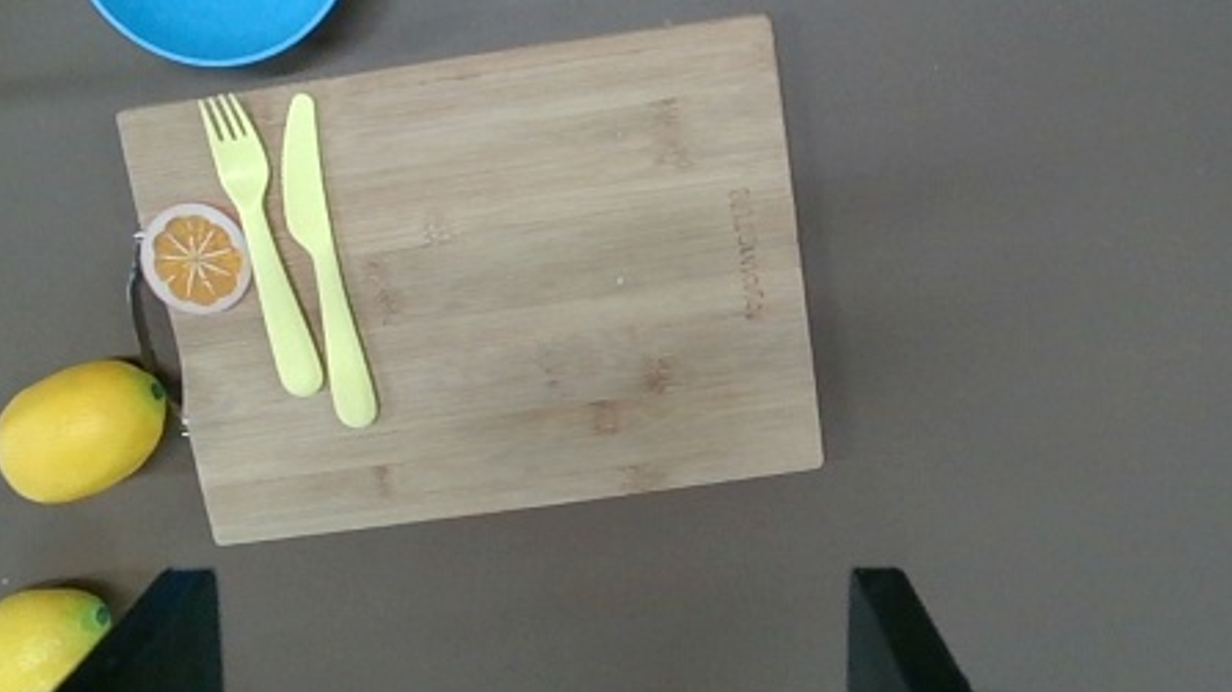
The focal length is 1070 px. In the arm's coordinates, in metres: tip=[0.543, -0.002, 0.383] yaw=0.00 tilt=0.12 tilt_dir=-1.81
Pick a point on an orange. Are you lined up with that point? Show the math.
Orange: at (194, 246)
Spot straight below the gripper: (604, 158)
Error right in the picture ≈ -0.210 m
Error up in the picture ≈ -0.041 m
Picture right, in the arm's axes = (cos(yaw), sin(yaw)) = (cos(0.00), sin(0.00)) = (1.000, 0.000)
Picture up, in the arm's axes = (-sin(yaw), cos(yaw)) = (0.000, 1.000)
Move = error right · picture right + error up · picture up = -0.210 · (1.000, 0.000) + (-0.041) · (0.000, 1.000) = (-0.210, -0.041) m
Target = tip + move = (0.543, -0.002) + (-0.210, -0.041) = (0.333, -0.043) m
Distance to move = √((-0.210)² + (-0.041)²) = 0.214 m
Lined up (within 0.02 m)? 0.214 ≥ 0.02, so no
